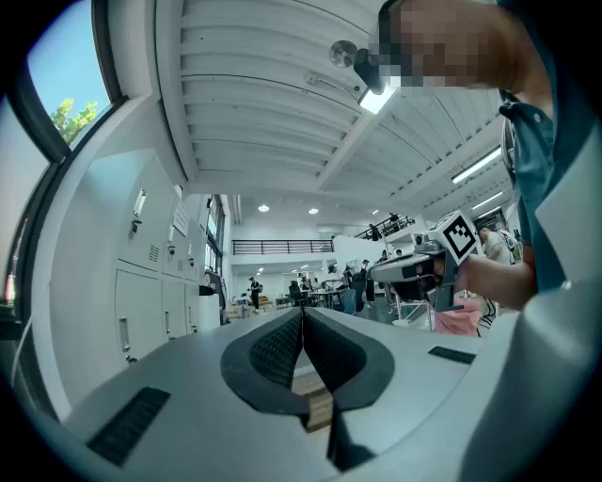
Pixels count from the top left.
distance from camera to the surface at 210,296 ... 115 cm
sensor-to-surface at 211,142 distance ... 133 cm
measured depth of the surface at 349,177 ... 232 cm
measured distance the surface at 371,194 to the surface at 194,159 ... 313 cm
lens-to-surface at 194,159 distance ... 146 cm
